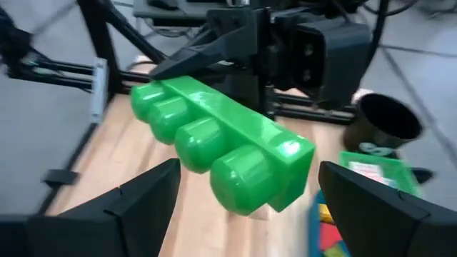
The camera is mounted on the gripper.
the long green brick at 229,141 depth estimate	11 centimetres
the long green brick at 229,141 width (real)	4 centimetres
